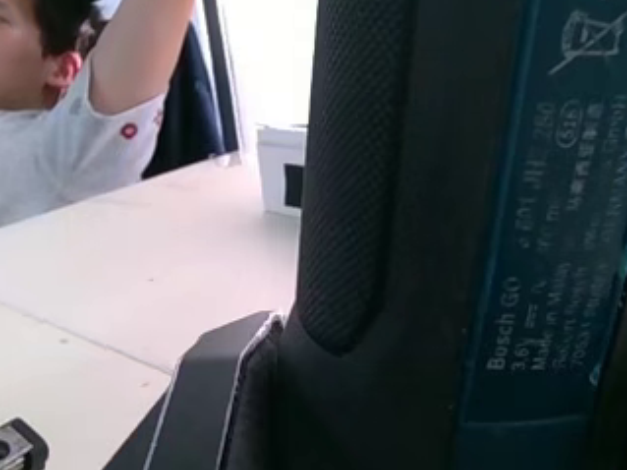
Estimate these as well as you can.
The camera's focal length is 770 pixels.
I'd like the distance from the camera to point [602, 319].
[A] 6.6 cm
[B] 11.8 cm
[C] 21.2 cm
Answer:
A
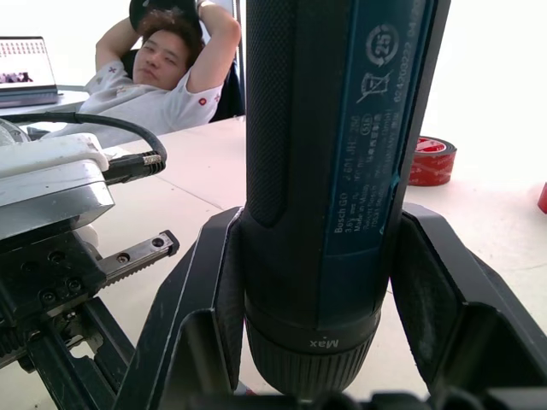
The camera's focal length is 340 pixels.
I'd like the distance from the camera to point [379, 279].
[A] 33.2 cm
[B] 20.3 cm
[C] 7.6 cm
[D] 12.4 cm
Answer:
C
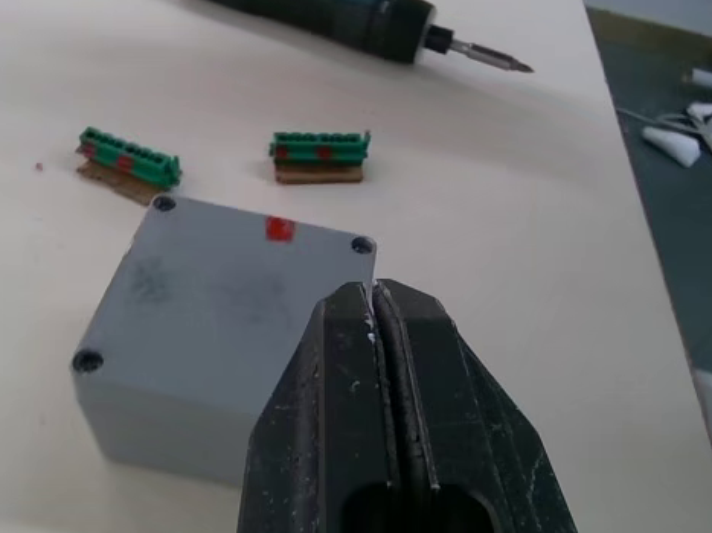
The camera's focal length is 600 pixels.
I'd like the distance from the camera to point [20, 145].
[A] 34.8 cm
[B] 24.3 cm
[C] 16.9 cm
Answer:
B
